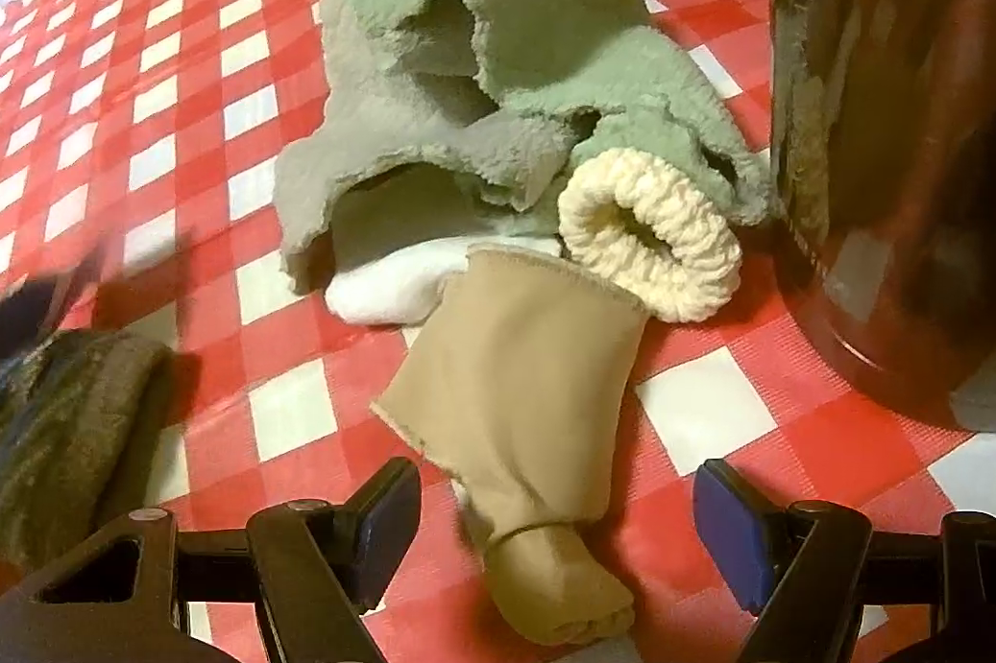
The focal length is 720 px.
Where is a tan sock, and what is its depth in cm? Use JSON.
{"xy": [508, 389], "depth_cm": 16.1}
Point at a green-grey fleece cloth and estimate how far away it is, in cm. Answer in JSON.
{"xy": [492, 46], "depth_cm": 18.7}
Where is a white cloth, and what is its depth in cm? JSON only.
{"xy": [396, 289], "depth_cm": 21.1}
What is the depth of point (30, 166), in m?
0.328
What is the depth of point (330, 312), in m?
0.218
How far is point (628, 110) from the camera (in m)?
0.186
